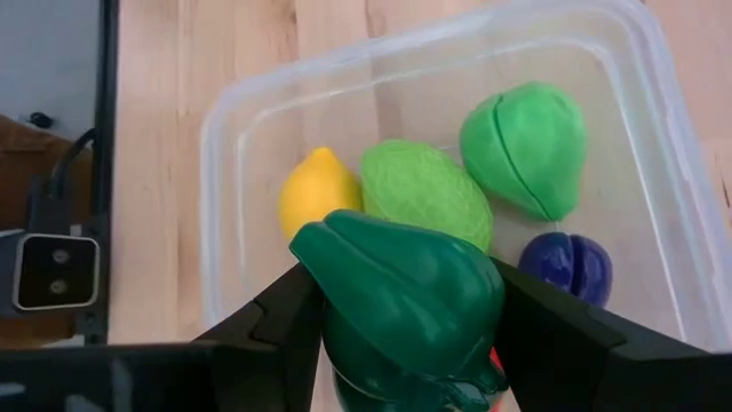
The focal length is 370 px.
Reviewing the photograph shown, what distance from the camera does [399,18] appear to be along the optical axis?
0.22 meters

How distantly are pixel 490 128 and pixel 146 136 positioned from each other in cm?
23.2

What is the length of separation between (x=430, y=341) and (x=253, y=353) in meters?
0.04

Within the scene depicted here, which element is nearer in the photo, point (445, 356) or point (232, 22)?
point (445, 356)

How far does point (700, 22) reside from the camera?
0.564 ft

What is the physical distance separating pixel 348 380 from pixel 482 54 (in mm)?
182

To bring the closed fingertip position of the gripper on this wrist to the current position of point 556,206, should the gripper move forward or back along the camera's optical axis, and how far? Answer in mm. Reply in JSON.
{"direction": "forward", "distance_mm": 37}

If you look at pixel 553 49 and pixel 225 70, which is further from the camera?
pixel 225 70

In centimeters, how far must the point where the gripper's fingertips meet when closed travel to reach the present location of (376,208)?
4.4

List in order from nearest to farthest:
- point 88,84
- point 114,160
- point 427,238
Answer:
point 427,238 → point 114,160 → point 88,84

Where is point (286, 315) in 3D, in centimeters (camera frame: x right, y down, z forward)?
(-1.4, 2.0, 6.9)

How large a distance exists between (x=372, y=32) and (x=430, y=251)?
7.13 inches

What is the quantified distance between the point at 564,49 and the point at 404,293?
17.6 centimetres

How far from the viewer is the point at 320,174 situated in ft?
0.54

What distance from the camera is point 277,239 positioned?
0.22 m

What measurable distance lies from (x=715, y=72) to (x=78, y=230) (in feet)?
1.18

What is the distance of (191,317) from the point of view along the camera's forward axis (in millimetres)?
224

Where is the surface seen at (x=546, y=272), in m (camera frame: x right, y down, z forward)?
(0.071, 0.025, 0.142)

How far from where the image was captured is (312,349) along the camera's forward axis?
8.6 centimetres

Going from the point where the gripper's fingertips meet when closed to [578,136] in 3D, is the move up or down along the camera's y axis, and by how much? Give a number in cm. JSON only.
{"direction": "up", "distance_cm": 4.5}

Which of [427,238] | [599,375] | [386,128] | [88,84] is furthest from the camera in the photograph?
[88,84]

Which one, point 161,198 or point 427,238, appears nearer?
point 427,238

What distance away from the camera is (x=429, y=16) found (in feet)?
0.69

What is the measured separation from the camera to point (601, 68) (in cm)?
18.1

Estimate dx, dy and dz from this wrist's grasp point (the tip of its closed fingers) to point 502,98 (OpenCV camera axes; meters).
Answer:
(0.045, -0.062, 0.037)

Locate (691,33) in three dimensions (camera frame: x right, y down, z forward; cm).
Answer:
(15.4, -8.2, 17.2)

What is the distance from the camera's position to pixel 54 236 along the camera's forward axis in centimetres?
21.7
